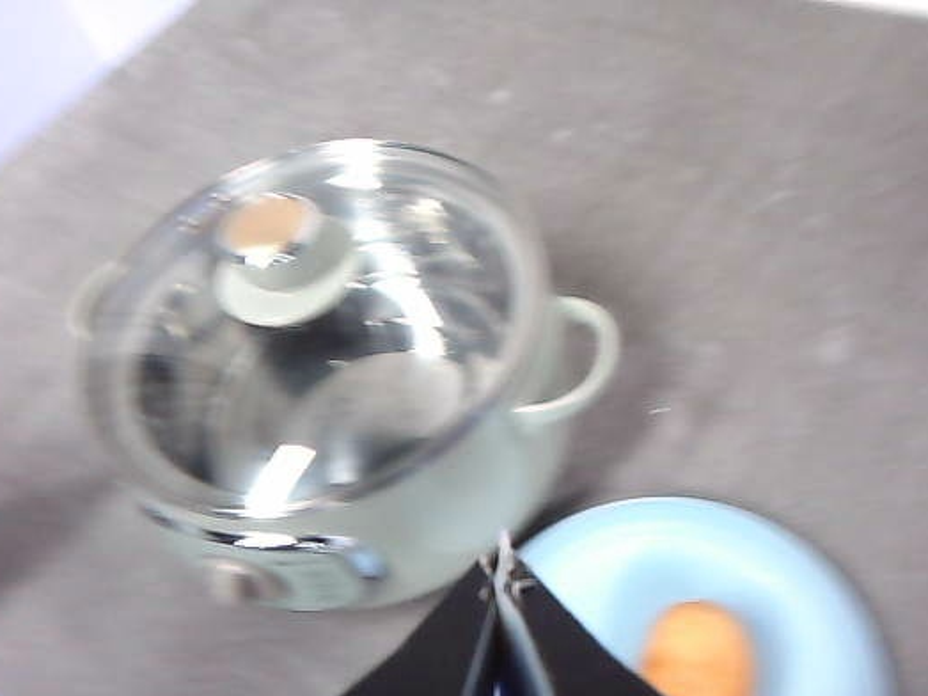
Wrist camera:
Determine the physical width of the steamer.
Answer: 9 in
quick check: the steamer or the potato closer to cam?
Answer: The potato
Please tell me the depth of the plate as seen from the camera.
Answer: 16 in
